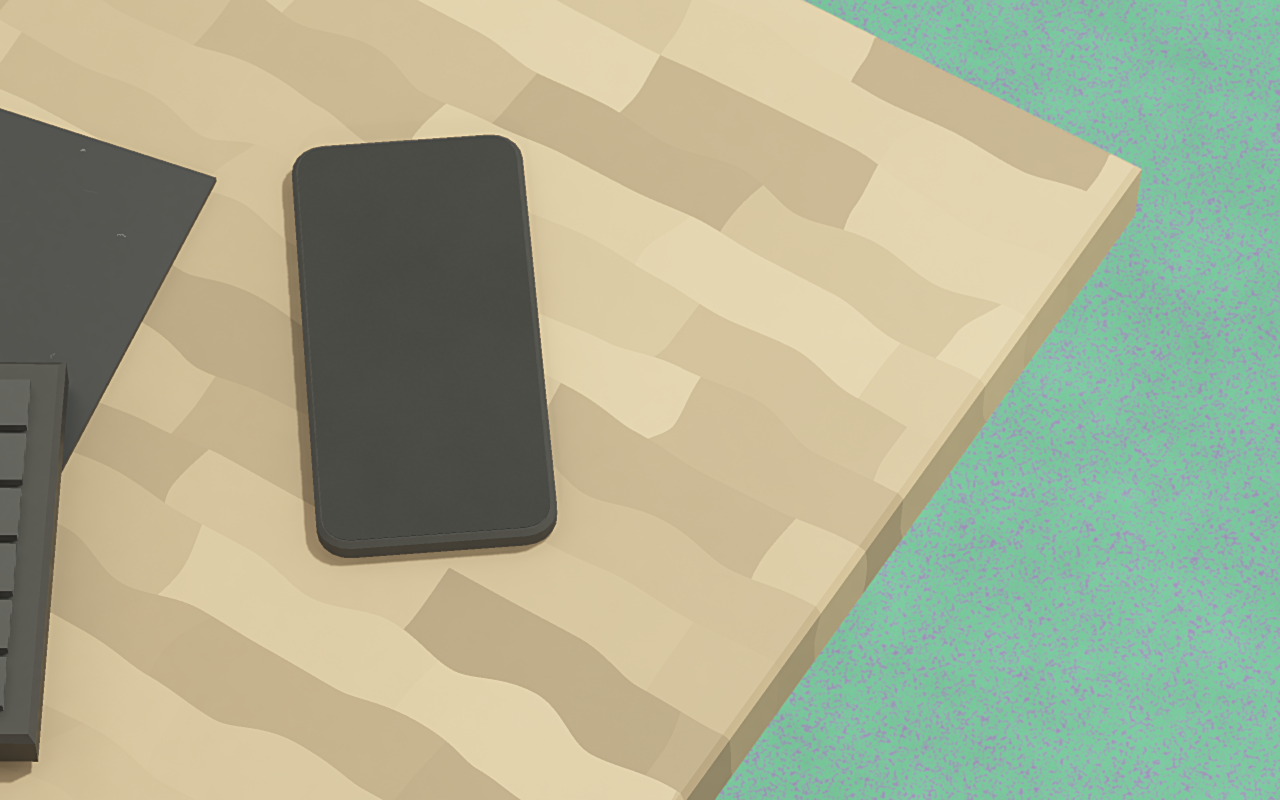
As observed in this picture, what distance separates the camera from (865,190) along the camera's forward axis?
1684 millimetres

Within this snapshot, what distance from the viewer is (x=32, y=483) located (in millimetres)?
1604

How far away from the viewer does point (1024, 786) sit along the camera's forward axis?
2559mm

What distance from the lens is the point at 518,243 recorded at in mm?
1662

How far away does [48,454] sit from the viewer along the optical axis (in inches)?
63.37

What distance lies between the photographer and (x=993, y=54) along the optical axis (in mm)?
2796

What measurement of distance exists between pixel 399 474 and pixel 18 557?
0.114m

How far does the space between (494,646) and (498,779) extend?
44mm

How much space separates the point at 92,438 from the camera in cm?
163.2

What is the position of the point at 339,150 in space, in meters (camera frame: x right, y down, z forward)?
(-0.091, -0.076, 1.681)

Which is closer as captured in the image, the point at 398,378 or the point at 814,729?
the point at 398,378

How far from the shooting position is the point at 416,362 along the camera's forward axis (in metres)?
1.638

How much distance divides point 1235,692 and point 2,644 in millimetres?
1119

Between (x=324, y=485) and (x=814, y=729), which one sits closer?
(x=324, y=485)

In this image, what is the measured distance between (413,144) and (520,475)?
0.125m

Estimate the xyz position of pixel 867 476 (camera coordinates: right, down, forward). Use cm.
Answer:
(6.7, 2.3, 162.6)

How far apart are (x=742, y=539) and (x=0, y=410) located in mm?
220

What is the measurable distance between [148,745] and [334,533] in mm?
84

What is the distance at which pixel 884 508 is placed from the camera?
63.78 inches

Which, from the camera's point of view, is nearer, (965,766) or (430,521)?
(430,521)

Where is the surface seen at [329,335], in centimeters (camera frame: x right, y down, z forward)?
(-9.2, -1.9, 164.3)
